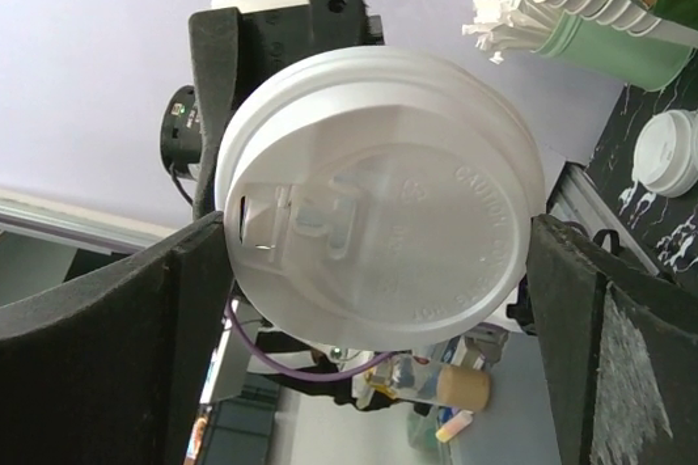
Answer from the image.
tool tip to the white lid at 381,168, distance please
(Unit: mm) about 22 mm
